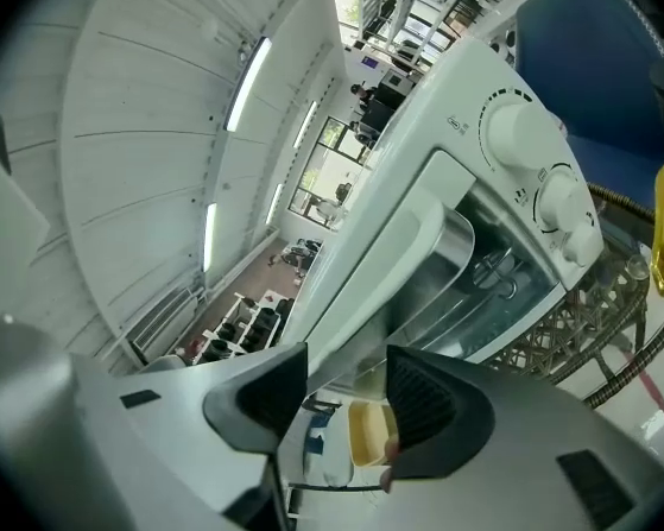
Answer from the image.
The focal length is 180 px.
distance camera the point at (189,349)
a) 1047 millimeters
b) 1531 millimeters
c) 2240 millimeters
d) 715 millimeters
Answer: c
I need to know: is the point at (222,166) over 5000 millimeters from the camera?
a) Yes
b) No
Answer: b
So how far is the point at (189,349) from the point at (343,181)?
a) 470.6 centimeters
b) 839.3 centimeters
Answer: a
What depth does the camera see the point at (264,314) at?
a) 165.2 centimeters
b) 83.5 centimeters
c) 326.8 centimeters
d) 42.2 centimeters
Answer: c
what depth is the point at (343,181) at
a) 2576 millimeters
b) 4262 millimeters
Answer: b
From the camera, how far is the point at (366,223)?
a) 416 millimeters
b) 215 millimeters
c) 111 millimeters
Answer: c
